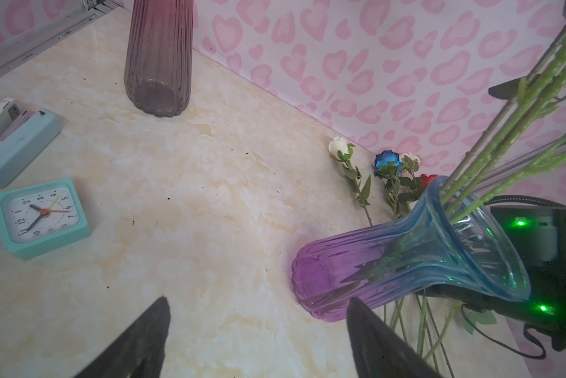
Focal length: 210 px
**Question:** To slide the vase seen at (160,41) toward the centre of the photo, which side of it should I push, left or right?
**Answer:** Left.

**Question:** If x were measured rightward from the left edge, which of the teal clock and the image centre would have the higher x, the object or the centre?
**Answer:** The centre.

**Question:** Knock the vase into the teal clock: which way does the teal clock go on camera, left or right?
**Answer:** Left.

